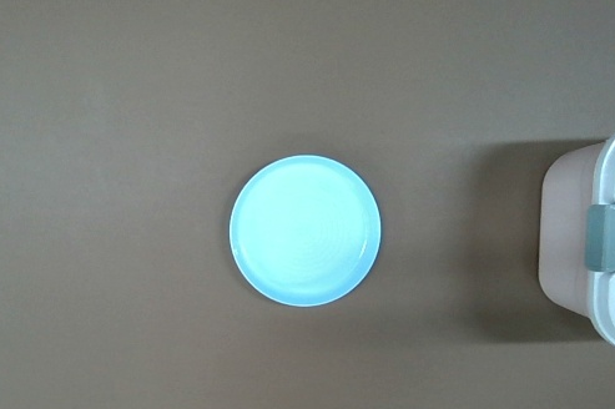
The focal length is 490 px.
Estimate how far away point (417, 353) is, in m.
0.633
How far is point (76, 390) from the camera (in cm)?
63.4
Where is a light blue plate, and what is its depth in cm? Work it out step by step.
Pixel: (306, 231)
Edge pixels: (230, 230), (381, 230)
Size in pixels = 381 - 230 = 151 px
True size ≈ 18.6 cm
Depth = focal length · true size / size in pixels = 490 · 18.6 / 151 = 60.4 cm
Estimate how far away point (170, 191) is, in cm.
60.5
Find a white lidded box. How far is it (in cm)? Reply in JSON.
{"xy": [610, 242], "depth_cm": 45.8}
